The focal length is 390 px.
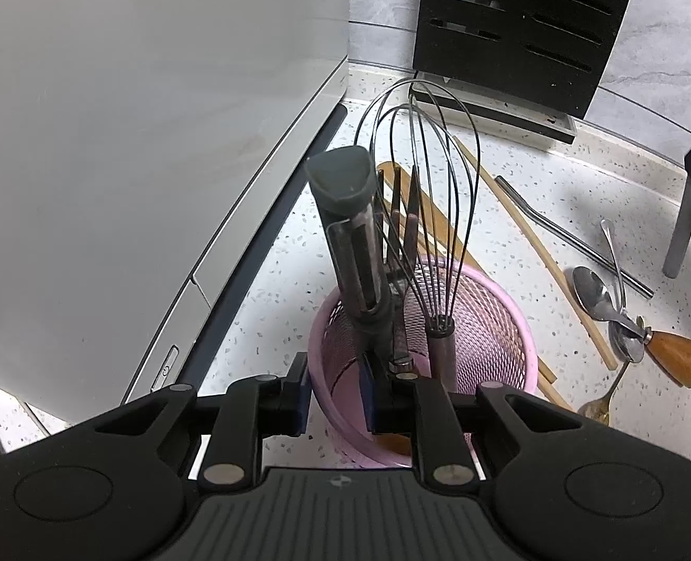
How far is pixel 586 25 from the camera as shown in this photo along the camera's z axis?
211 mm

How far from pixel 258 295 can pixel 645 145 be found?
0.421 metres

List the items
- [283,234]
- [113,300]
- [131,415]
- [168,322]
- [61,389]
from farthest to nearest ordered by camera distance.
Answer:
1. [283,234]
2. [168,322]
3. [113,300]
4. [61,389]
5. [131,415]

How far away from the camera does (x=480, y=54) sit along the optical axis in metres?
0.271

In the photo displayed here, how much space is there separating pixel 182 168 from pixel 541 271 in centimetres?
26.0

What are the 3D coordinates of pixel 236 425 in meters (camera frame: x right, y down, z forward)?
(-0.024, 0.032, 0.080)

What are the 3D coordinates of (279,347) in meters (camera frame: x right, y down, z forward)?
(-0.042, 0.043, 0.245)

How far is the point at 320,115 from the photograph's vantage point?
12.61 inches

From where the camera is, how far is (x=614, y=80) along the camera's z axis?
10.93 inches

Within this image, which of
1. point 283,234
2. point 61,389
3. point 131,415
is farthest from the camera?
point 283,234

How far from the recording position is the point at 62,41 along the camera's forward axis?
7.4 cm

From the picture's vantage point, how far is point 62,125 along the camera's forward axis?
3.47 inches

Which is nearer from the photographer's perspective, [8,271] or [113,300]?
[8,271]

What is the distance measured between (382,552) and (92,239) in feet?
0.433

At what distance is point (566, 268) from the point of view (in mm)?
281

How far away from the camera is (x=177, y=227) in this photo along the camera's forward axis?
0.171 m

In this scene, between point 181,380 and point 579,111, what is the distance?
0.376m

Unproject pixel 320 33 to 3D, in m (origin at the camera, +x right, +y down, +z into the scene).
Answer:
(-0.019, -0.191, 0.259)

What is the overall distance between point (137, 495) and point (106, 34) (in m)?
0.127

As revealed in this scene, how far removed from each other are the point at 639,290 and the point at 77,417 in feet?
1.301

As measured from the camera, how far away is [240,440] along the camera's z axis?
73 millimetres

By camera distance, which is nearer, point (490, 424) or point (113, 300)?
point (490, 424)
